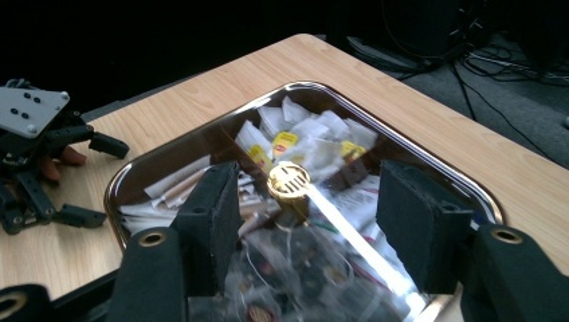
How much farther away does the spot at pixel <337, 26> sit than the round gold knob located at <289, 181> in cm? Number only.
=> 124.7
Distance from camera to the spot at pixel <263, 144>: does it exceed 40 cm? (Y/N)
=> N
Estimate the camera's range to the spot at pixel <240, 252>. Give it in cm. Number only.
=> 22.0
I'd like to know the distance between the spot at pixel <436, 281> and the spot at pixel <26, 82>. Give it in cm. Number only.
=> 34.1
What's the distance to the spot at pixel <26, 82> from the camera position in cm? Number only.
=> 25.8
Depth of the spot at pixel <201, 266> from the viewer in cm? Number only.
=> 7.0
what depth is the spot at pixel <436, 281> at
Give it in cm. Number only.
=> 7.5
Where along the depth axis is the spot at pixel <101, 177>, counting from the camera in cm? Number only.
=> 34.4
